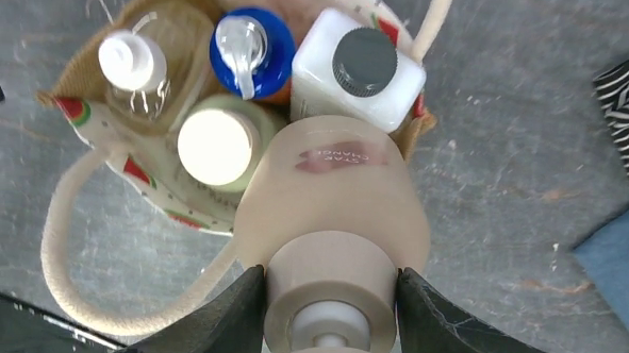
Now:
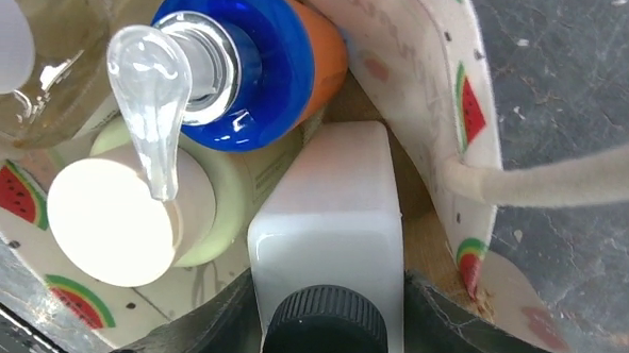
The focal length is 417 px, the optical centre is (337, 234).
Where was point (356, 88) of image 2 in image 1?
hidden
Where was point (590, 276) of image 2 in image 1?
[510, 157]
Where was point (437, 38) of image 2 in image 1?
[350, 14]
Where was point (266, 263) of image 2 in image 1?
moved
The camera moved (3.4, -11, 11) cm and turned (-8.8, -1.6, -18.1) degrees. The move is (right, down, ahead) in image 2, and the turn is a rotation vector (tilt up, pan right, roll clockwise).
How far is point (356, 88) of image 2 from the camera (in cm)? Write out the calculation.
Match in image 1: hidden, so can't triangulate
Depth ≈ 26.0 cm
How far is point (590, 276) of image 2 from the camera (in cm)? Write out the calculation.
Match in image 1: (510, 157)
Lens distortion: small
With the camera's turn undone = (510, 157) rotated by (8.8, 1.6, 18.1) degrees = (556, 151)
Shift in y = 151 - 276 = -125 px
Pixels from centre = 151 - 234 = -83 px
Depth = (focal length × move down - pixels from centre × move ahead) / shift = (417 × (-11) - (-83) × 11) / (-125) = (-4587 - (-913)) / (-125) = -3674 / (-125) = 29.4 cm
